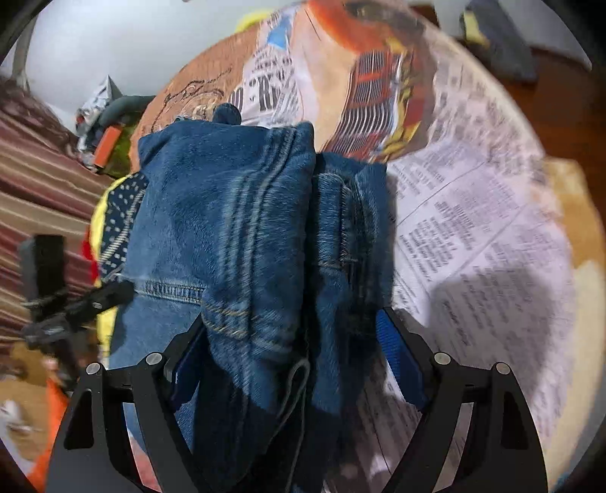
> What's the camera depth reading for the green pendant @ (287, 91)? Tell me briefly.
This image doesn't seem to have a green pendant in it.
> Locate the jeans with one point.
(246, 228)
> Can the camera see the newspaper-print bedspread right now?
yes
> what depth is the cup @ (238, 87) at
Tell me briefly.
I can't find the cup in this picture.
